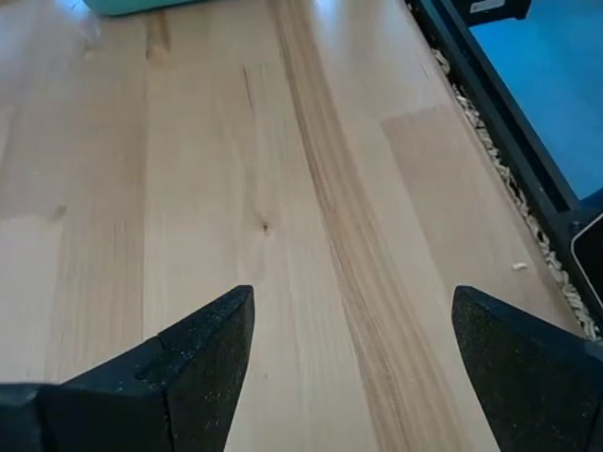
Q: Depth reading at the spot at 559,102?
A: 114.1 centimeters
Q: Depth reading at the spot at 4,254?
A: 22.5 centimeters
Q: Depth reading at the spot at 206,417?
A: 7.5 centimeters
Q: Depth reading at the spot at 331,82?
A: 25.9 centimeters
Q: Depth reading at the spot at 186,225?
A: 21.9 centimeters
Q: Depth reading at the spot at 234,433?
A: 16.4 centimeters
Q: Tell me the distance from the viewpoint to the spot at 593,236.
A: 15.4 centimeters
